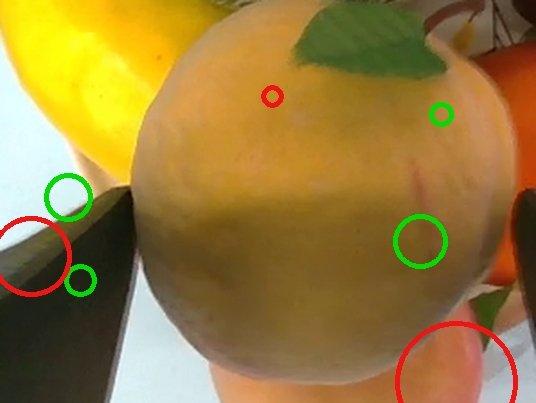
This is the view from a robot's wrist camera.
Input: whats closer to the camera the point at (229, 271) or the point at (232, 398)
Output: point at (229, 271)
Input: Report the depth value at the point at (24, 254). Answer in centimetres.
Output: 11
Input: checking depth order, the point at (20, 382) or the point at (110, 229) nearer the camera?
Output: point at (20, 382)
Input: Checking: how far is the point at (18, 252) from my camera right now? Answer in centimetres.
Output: 11
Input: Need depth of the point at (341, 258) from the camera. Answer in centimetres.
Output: 12
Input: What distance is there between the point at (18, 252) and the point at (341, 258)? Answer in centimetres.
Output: 5
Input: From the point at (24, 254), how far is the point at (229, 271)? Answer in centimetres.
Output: 4
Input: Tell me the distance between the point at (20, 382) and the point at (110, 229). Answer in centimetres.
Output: 4
